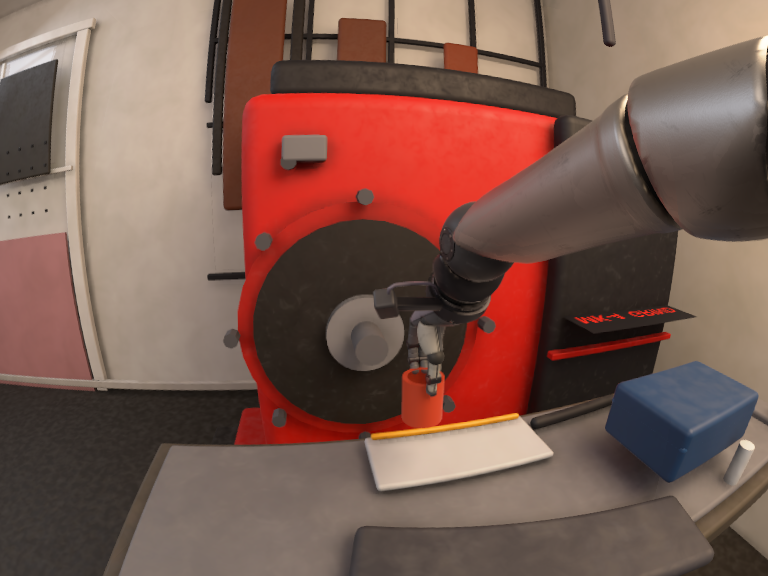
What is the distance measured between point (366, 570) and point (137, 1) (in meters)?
3.05

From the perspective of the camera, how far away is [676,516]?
31.9 cm

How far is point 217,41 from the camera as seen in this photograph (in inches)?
70.11

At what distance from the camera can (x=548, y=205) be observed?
185 mm

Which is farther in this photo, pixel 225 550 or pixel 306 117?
pixel 306 117

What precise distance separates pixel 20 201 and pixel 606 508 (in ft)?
10.96

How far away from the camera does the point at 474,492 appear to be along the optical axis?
462 mm

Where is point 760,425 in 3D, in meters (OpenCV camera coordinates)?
(0.786, 0.287, 0.472)

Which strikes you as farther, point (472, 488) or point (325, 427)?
point (325, 427)

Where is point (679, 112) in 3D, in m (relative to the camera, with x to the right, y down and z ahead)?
(0.099, -0.059, 0.091)

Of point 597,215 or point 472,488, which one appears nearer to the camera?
point 597,215

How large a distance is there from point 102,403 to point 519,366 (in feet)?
8.39

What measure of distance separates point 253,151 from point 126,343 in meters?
2.15

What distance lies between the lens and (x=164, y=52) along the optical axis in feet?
5.89

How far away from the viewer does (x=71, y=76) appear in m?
1.61

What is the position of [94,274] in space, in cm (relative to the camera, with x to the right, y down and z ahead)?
(-194.9, -9.1, 203.4)

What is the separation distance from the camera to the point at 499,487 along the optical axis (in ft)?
1.53

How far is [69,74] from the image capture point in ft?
5.42

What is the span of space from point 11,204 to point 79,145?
792 mm

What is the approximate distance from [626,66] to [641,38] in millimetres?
201

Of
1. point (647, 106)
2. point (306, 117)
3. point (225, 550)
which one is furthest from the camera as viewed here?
point (306, 117)

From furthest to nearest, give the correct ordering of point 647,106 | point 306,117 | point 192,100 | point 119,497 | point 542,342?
point 192,100 > point 119,497 > point 542,342 > point 306,117 > point 647,106

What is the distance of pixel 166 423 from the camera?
6.283ft
